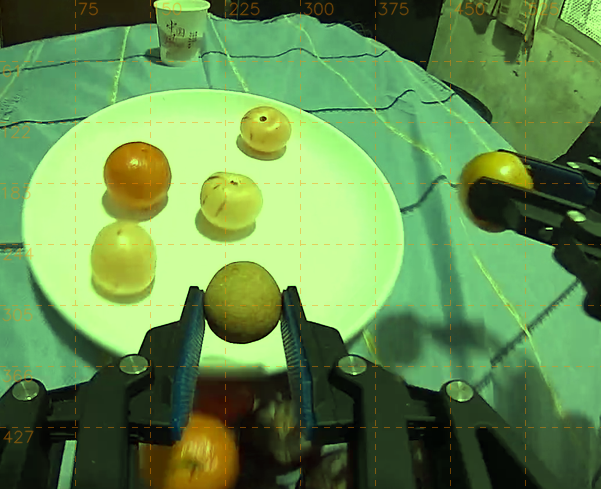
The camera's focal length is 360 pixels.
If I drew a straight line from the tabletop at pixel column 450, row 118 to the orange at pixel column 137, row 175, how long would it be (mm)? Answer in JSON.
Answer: {"estimate_mm": 424}
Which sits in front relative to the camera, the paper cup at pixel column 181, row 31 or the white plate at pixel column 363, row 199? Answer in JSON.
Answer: {"estimate": "white plate"}
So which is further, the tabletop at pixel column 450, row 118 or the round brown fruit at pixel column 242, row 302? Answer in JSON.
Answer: {"estimate": "tabletop"}
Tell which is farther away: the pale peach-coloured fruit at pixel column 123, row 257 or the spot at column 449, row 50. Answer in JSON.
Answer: {"estimate": "spot at column 449, row 50"}
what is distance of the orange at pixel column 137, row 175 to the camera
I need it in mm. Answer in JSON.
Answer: {"estimate_mm": 204}
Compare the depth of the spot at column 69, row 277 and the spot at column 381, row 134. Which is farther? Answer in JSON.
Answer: {"estimate": "spot at column 381, row 134"}
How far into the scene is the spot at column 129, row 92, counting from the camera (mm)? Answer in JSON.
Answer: {"estimate_mm": 343}
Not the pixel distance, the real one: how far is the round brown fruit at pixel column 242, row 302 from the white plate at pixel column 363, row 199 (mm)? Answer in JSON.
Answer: {"estimate_mm": 182}
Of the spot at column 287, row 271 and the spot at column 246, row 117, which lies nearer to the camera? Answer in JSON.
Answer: {"estimate": "spot at column 287, row 271"}
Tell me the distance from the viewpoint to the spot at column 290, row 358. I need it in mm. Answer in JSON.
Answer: {"estimate_mm": 100}
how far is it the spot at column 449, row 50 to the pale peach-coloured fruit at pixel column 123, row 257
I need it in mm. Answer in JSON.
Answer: {"estimate_mm": 1832}
